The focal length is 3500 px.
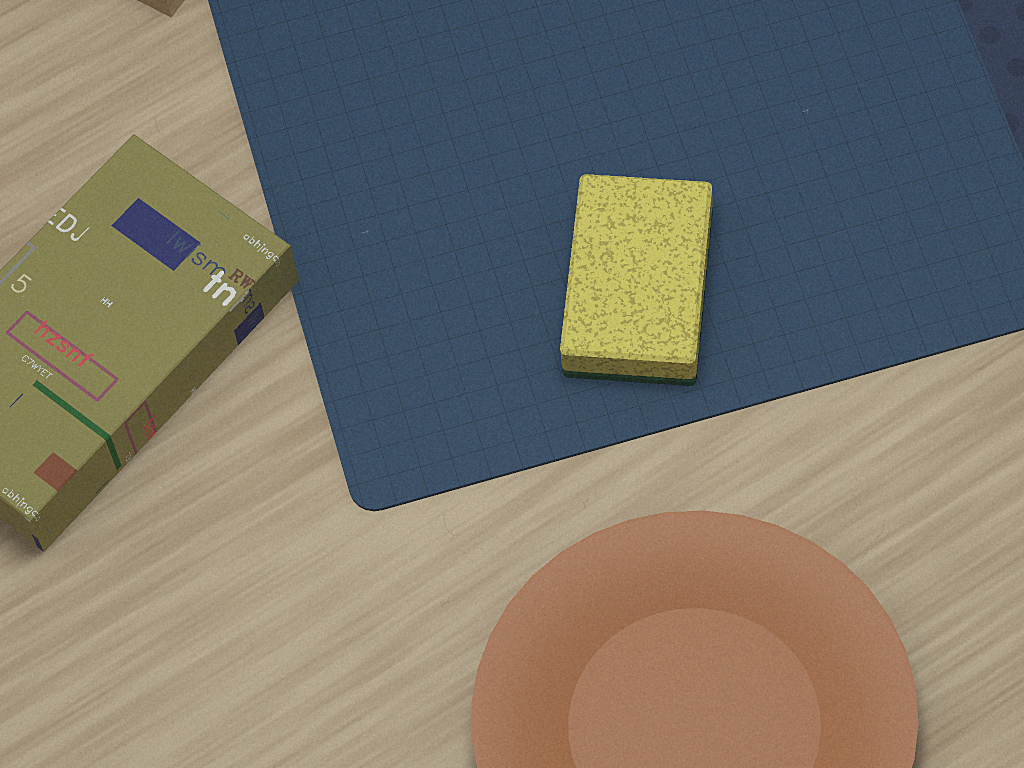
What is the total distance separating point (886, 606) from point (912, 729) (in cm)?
6.9

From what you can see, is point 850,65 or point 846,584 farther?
point 850,65

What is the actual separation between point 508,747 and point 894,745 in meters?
0.169

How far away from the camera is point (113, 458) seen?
63.44 inches

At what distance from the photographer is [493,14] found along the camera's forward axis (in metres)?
1.727

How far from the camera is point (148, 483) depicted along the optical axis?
1.625 metres

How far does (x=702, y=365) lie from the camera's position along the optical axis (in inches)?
64.25

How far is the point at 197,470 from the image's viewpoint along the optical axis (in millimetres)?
1626

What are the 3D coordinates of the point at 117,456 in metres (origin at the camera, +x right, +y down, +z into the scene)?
(-0.182, 0.033, 1.614)

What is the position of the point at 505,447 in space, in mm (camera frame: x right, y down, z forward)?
(-3, 29, 1619)

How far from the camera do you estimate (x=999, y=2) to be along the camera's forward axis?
2803 mm

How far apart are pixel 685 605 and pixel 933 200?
24.0 cm

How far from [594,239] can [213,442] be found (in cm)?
20.2

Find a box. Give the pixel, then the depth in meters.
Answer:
(119, 327), 1.619 meters

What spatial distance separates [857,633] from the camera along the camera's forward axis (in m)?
1.554

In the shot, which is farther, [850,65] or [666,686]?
[850,65]

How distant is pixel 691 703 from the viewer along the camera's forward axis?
1.554 meters
